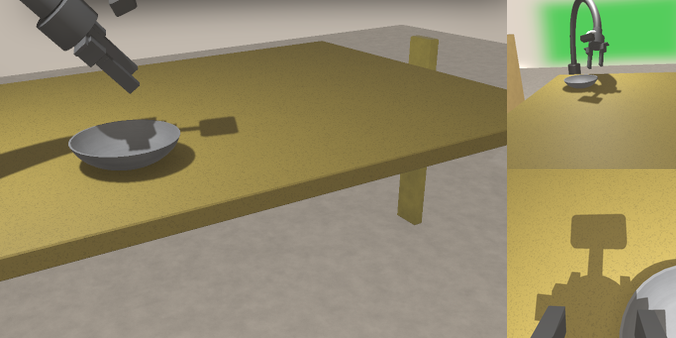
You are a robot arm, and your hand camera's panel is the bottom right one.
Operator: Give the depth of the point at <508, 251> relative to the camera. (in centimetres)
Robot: 29.5 centimetres
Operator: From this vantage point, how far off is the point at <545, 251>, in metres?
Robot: 0.272 metres
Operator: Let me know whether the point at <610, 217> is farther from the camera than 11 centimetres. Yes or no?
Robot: yes
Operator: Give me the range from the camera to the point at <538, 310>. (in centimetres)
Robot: 23.5 centimetres
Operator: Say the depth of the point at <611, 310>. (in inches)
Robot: 8.1 inches
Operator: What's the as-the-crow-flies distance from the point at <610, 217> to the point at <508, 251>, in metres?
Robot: 0.195 metres
